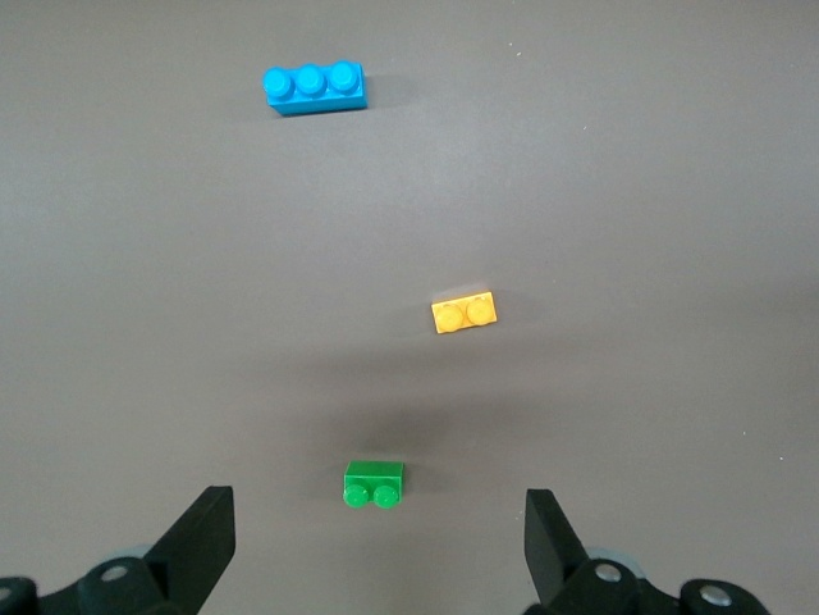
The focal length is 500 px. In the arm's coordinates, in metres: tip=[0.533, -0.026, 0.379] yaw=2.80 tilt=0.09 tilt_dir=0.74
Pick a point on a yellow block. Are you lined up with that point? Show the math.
Yellow block: at (474, 310)
Where the gripper would land: (419, 309)
Error right in the image: about 0.057 m
Error up in the image: about 0.005 m
Image right, in the arm's axes = (cos(yaw), sin(yaw)) = (cos(2.80), sin(2.80)) = (-0.942, 0.335)
Image up, in the arm's axes = (-sin(yaw), cos(yaw)) = (-0.335, -0.942)
Move = error right * image right + error up * image up = 0.057 * (-0.942, 0.335) + 0.005 * (-0.335, -0.942) = (-0.055, 0.014) m
New position = tip + move = (0.533, -0.026) + (-0.055, 0.014) = (0.478, -0.012) m
Length of the move = sqrt((-0.055)^2 + 0.014^2) = 0.057 m
Lined up (within 0.02 m)? 0.057 >= 0.02, so no
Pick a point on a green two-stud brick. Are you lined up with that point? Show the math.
Green two-stud brick: at (371, 481)
Where the gripper would land: (419, 309)
Error right in the image: about -0.053 m
Error up in the image: about -0.178 m
Image right, in the arm's axes = (cos(yaw), sin(yaw)) = (cos(2.80), sin(2.80)) = (-0.942, 0.335)
Image up, in the arm's axes = (-sin(yaw), cos(yaw)) = (-0.335, -0.942)
Move = error right * image right + error up * image up = -0.053 * (-0.942, 0.335) + (-0.178) * (-0.335, -0.942) = (0.110, 0.150) m
New position = tip + move = (0.533, -0.026) + (0.110, 0.150) = (0.643, 0.124) m
Length of the move = sqrt(0.110^2 + 0.150^2) = 0.186 m
Lined up (within 0.02 m)? 0.186 >= 0.02, so no
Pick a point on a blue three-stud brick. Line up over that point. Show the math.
Blue three-stud brick: at (311, 89)
Where the gripper would land: (419, 309)
Error right in the image: about -0.095 m
Error up in the image: about 0.220 m
Image right, in the arm's axes = (cos(yaw), sin(yaw)) = (cos(2.80), sin(2.80)) = (-0.942, 0.335)
Image up, in the arm's axes = (-sin(yaw), cos(yaw)) = (-0.335, -0.942)
Move = error right * image right + error up * image up = -0.095 * (-0.942, 0.335) + 0.220 * (-0.335, -0.942) = (0.016, -0.239) m
New position = tip + move = (0.533, -0.026) + (0.016, -0.239) = (0.549, -0.265) m
Length of the move = sqrt(0.016^2 + (-0.239)^2) = 0.240 m
Already lined up (within 0.02 m)? 0.240 >= 0.02, so no
